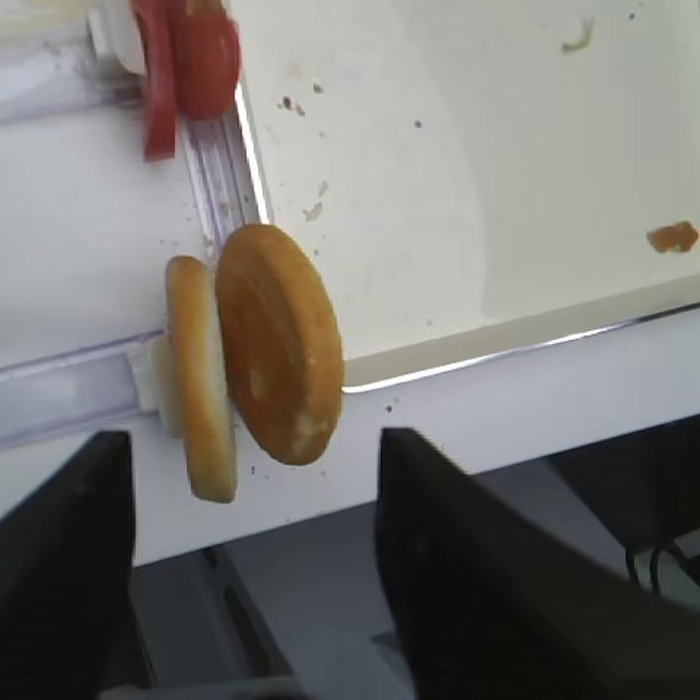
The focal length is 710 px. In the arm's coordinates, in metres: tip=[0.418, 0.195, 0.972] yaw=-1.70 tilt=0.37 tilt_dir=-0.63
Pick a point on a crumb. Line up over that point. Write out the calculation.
Crumb: at (680, 236)
Where the gripper would land: (191, 387)
Offset right in the picture ≈ 0.256 m
Offset up in the picture ≈ 0.052 m
Picture right, in the arm's axes = (cos(yaw), sin(yaw)) = (cos(-1.70), sin(-1.70)) = (-0.129, -0.992)
Picture up, in the arm's axes = (-sin(yaw), cos(yaw)) = (0.992, -0.129)
Move = offset right × picture right + offset up × picture up = 0.256 × (-0.129, -0.992) + 0.052 × (0.992, -0.129) = (0.019, -0.261) m
Goal = tip + move = (0.418, 0.195) + (0.019, -0.261) = (0.437, -0.066) m
Length of the move = √(0.019² + (-0.261)²) = 0.262 m
Already lined up (within 0.02 m)? 0.262 ≥ 0.02, so no
